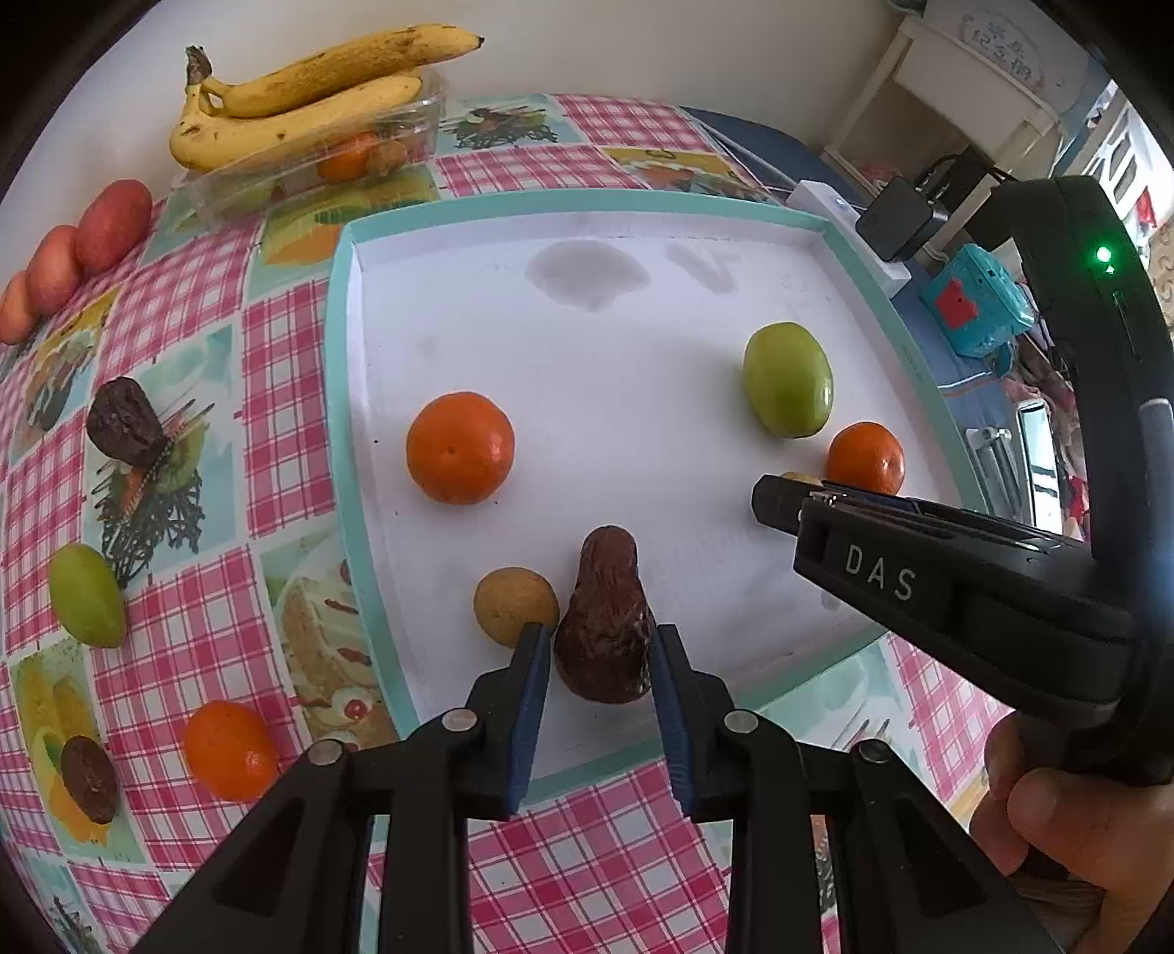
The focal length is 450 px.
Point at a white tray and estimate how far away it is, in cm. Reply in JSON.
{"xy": [345, 409], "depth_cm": 13.3}
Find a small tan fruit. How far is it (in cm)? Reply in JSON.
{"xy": [513, 605], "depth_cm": 12.6}
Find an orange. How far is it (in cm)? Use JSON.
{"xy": [458, 446], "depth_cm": 12.9}
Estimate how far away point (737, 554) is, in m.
0.170
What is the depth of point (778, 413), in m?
0.168
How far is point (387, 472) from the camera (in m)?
0.149
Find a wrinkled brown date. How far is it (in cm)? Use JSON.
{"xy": [604, 623], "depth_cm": 12.3}
